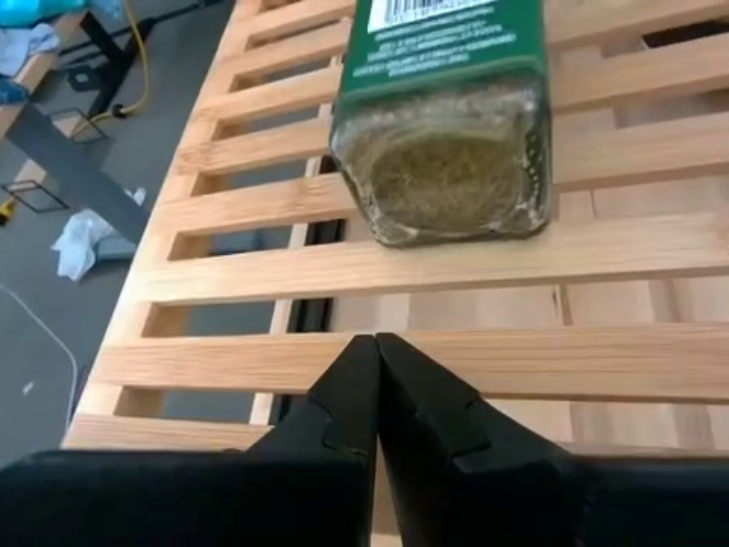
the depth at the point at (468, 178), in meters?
Approximately 0.102 m.

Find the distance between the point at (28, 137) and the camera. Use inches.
43.9 in.

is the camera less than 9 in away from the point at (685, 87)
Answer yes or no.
yes

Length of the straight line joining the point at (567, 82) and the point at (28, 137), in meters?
I'd say 1.335 m.

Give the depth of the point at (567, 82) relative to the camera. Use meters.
It's roughly 0.134 m from the lens.

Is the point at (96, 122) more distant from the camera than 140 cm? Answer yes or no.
yes

